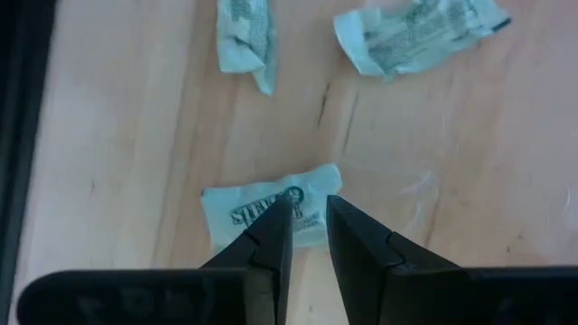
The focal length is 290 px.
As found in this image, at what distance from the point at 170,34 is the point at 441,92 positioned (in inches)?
4.59

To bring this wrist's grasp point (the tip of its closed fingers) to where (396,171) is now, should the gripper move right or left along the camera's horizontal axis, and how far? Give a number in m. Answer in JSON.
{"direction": "right", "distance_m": 0.033}

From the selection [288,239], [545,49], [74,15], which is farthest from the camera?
[74,15]

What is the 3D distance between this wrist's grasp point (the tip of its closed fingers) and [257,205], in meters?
0.025

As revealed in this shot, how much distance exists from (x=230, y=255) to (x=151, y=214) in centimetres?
8.7

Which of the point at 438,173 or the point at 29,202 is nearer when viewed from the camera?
the point at 438,173

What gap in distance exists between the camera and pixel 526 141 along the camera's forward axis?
11.0 centimetres

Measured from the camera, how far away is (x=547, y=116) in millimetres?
108

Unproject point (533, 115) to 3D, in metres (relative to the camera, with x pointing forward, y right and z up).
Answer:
(0.109, 0.092, 0.017)

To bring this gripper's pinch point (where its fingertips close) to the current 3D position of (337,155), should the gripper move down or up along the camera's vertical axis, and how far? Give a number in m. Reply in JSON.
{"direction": "up", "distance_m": 0.020}

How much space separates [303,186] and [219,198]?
0.037 meters

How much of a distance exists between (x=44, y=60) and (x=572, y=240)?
23.8cm

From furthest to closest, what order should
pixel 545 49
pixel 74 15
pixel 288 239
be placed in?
pixel 74 15, pixel 545 49, pixel 288 239

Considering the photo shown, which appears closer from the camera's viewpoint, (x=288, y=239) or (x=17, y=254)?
(x=288, y=239)

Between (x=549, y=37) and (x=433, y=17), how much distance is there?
0.043 meters

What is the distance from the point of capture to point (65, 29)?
0.452ft

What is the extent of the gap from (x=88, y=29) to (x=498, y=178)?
0.188 m

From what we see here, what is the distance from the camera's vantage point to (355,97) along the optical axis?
0.119 meters

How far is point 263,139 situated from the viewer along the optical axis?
12.5 centimetres

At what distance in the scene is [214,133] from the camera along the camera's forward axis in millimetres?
128

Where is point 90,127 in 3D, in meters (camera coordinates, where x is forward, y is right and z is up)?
(0.138, -0.093, 0.015)

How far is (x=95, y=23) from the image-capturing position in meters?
0.135

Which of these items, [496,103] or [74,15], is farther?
[74,15]

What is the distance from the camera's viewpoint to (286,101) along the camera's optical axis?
123mm

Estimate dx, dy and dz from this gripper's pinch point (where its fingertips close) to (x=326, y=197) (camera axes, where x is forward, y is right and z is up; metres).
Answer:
(0.009, 0.005, 0.004)

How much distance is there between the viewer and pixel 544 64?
10.8 cm

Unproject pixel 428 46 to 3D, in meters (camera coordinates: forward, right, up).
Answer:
(0.109, 0.053, 0.042)
